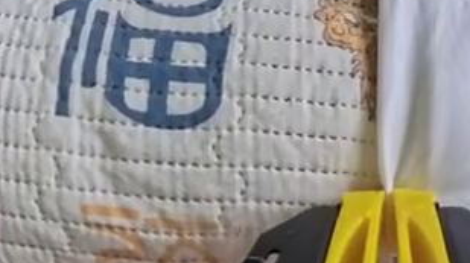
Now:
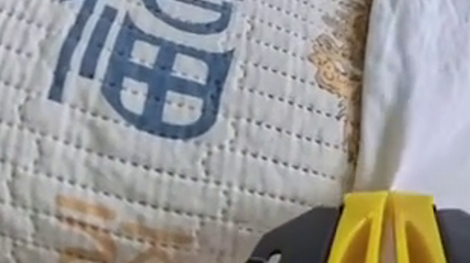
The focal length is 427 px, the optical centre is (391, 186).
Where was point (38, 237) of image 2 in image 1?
[74, 245]
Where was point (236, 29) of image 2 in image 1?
[231, 2]
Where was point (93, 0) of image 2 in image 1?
[84, 9]
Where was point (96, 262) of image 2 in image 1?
[131, 259]
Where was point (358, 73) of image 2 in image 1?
[372, 22]
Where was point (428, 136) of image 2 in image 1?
[458, 77]
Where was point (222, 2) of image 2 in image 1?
out of view
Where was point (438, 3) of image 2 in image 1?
out of view
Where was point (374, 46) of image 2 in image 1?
out of view
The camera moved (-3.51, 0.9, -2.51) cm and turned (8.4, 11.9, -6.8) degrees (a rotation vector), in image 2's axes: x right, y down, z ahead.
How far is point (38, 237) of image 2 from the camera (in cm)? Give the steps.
Same point in image 1: (74, 245)
Lens distortion: too large to triangulate
Depth by eye ≈ 18.0 cm
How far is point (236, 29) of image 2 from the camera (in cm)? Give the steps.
Same point in image 1: (231, 2)
Lens distortion: too large to triangulate
Depth by eye ≈ 25.7 cm
